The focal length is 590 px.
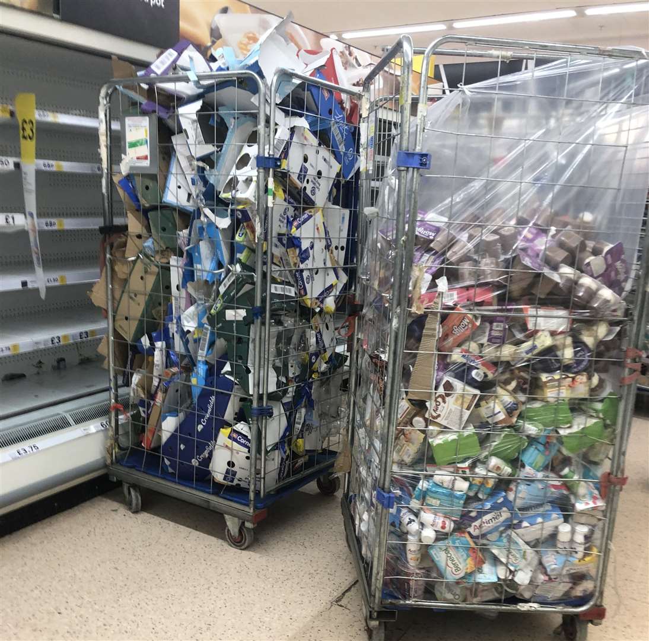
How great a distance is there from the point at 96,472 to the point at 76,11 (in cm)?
199

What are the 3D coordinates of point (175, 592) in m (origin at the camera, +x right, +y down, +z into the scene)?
(-0.55, 1.00, 2.16)

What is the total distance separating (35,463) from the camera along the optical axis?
248 centimetres

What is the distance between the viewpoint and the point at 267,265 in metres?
2.24

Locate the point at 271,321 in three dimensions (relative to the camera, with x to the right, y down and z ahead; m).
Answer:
(-0.22, 0.00, 2.45)

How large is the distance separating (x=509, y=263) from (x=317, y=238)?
974mm

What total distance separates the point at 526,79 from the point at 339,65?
1.12 metres

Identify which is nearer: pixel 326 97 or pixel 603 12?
pixel 326 97

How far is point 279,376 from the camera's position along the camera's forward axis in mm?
2479

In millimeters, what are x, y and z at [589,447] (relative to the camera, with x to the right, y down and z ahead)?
(824, 394, 1825)

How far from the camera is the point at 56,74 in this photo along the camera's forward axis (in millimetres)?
3002

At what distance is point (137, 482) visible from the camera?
2641mm

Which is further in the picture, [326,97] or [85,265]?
[85,265]

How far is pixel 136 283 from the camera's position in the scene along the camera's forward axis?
2666 millimetres

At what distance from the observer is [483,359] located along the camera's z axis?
1760 mm

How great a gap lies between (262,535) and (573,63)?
85.0 inches

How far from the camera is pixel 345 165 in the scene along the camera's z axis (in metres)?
2.60

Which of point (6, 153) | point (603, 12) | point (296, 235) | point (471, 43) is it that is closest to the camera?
point (471, 43)

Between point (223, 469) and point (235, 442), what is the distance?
143 mm

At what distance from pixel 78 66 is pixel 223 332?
1.71 m

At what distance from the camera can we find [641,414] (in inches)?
173

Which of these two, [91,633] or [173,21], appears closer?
[91,633]

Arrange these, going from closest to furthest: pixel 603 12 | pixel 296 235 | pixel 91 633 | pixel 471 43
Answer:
1. pixel 471 43
2. pixel 91 633
3. pixel 296 235
4. pixel 603 12
